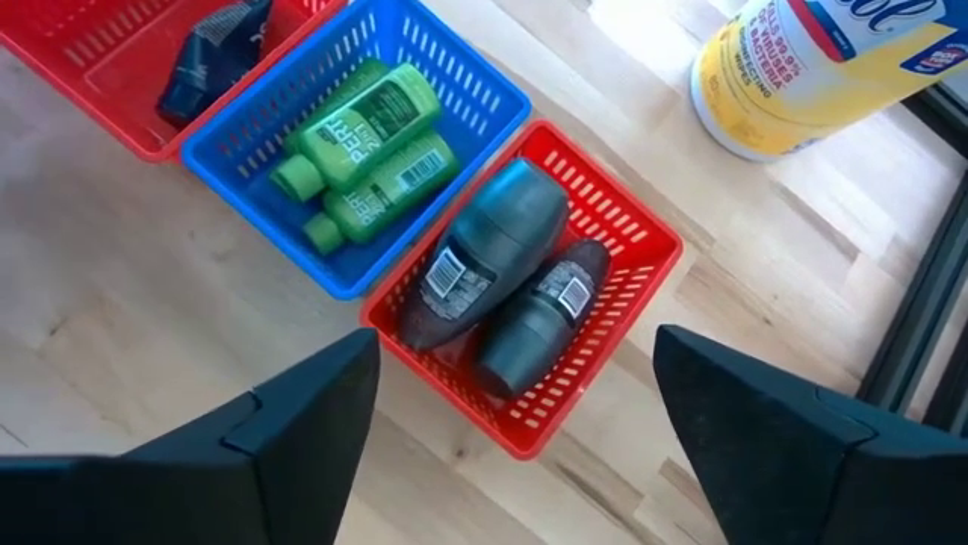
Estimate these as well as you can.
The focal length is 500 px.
**How far the fingers are from the red basket located at (610, 217)?
(1) 138 millimetres (2) 207 millimetres**
2

**tool tip to the blue basket located at (390, 31), distance please
(1) 84 millimetres (2) 147 millimetres (3) 258 millimetres (4) 453 millimetres**
3

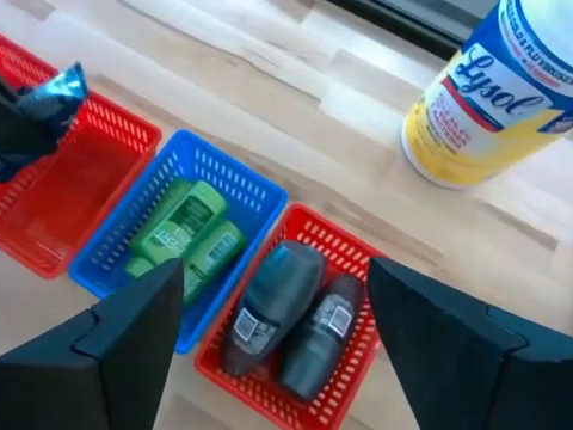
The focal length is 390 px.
**How far the fingers are from the blue basket located at (190, 160)?
(1) 393 millimetres (2) 271 millimetres**
2

**tool tip to the red basket located at (303, 227), distance please
(1) 70 millimetres (2) 231 millimetres (3) 127 millimetres**
2

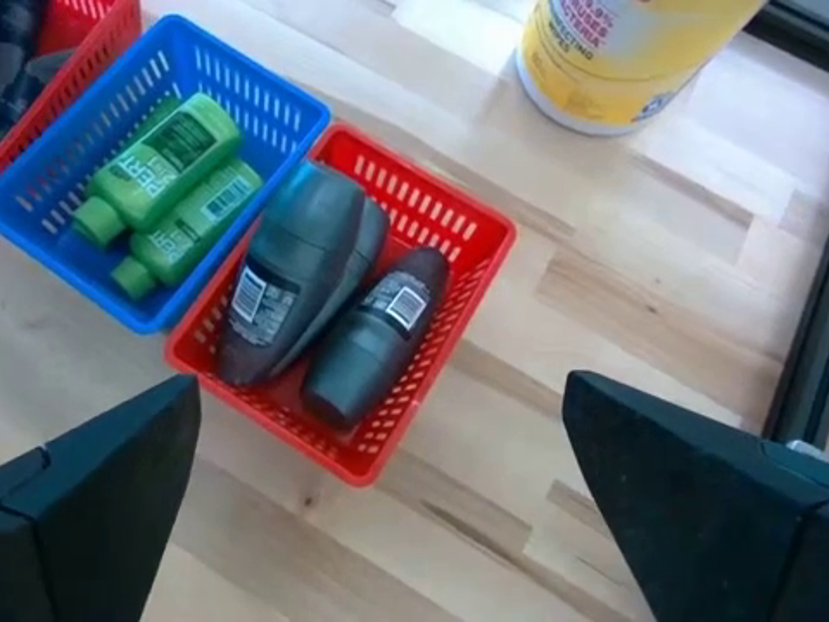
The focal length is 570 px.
**How far the fingers are from the blue basket located at (178, 63)?
(1) 297 millimetres (2) 2734 millimetres (3) 622 millimetres (4) 1304 millimetres**
1

**tool tip to the red basket located at (442, 222), distance please
(1) 356 millimetres (2) 582 millimetres (3) 133 millimetres (4) 217 millimetres**
4

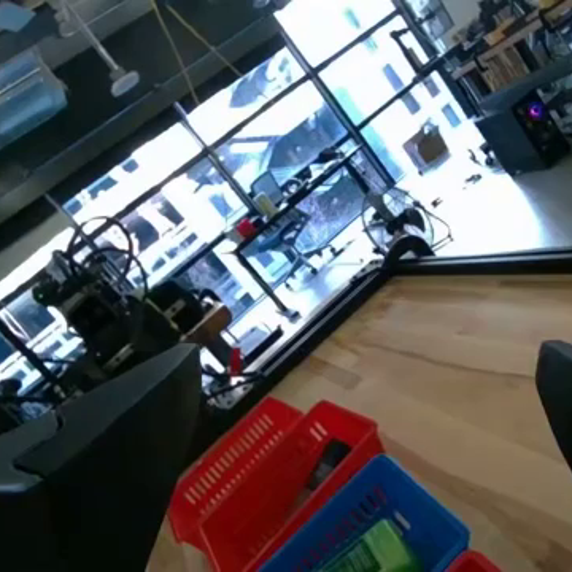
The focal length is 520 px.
**How far the fingers are from the blue basket located at (383, 494)?
(1) 269 millimetres (2) 132 millimetres**
1

